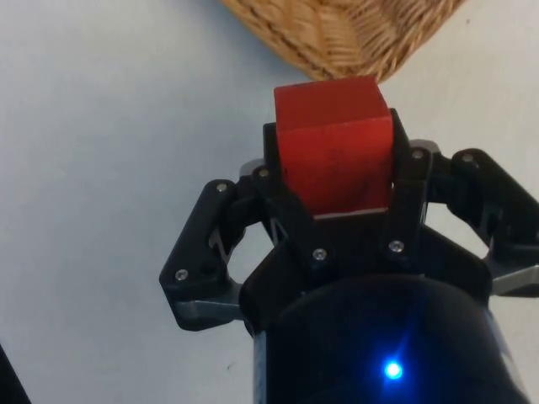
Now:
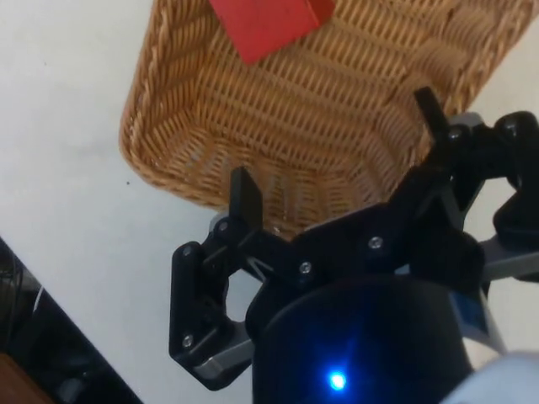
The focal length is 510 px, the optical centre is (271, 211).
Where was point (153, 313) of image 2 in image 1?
[35, 161]
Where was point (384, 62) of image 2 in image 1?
out of view
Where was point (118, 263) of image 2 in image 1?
[8, 76]
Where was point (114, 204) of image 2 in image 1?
out of view
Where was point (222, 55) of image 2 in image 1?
out of view
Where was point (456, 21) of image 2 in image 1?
out of view
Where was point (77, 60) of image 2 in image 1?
out of view
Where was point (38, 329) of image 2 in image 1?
out of view
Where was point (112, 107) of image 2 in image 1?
out of view
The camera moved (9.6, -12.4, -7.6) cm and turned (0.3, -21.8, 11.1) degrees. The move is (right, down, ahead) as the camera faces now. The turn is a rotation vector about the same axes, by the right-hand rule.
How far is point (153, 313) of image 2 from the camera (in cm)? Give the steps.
Same point in image 1: (35, 161)
Lens distortion: small
Without the rotation = (35, 161) rotated by (-0.3, 21.8, -11.1) degrees = (239, 192)
Shift in y = 192 − 313 = -121 px
Pixels from centre = 192 − 211 = -19 px
Depth = (focal length × move down − pixels from centre × move ahead) ÷ shift = (510 × (-12.4) − (-19) × (-7.6)) ÷ (-121) = (-6324 − 144.4) ÷ (-121) = -6468.4 ÷ (-121) = 53.5 cm
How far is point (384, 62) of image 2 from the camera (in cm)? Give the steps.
Same point in image 1: out of view, so can't triangulate
Estimated depth ≈ 33.6 cm
